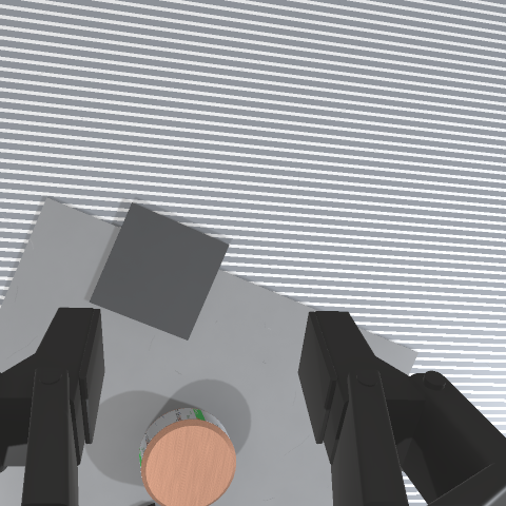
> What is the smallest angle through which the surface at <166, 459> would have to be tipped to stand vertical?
90°.
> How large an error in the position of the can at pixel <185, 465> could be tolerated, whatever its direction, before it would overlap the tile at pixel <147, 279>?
6.3 centimetres.
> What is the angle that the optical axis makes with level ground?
74°.
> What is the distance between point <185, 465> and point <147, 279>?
16.5 centimetres.
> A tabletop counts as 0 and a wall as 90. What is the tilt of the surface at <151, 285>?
0°.
